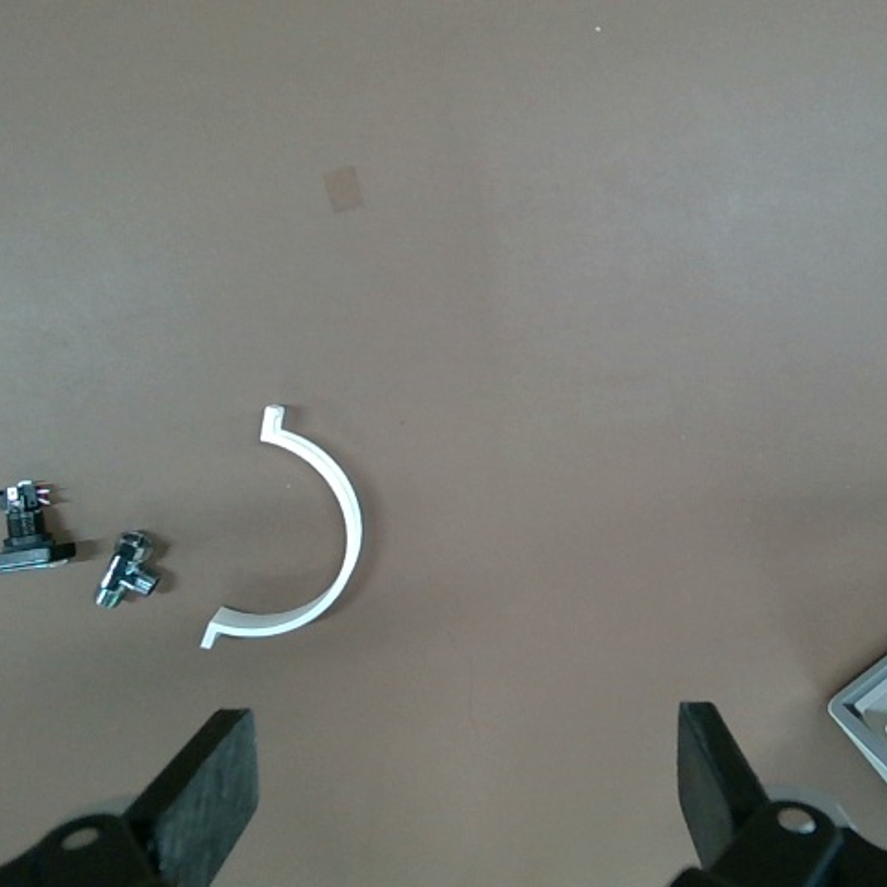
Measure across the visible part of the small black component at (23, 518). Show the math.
Actual span ≈ 6.3 cm
Opposite edges: (19, 483), (29, 567)
Span in pixels = √((29 − 19)² + (567 − 483)²) = 85 px
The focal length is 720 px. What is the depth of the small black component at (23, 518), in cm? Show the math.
Depth = focal length × actual span / span in pixels = 720 × 6.3 / 85 = 53.4 cm
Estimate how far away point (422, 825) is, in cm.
59.8
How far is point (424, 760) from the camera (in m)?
0.589
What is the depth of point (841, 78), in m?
0.521
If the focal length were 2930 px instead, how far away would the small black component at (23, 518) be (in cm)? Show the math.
Depth = focal length × actual span / span in pixels = 2930 × 6.3 / 85 = 217.2 cm
